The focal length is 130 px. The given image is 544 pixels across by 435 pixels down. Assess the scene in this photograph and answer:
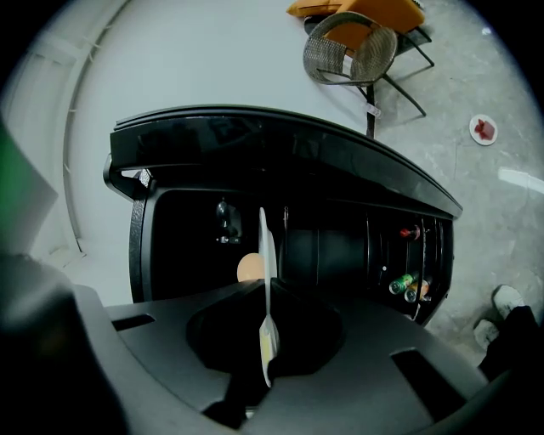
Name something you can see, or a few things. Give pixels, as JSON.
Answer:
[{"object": "mesh chair", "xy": [352, 48]}, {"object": "dark fridge", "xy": [340, 247]}, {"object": "small plate", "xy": [483, 129]}]

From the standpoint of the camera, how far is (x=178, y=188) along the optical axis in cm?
13.9
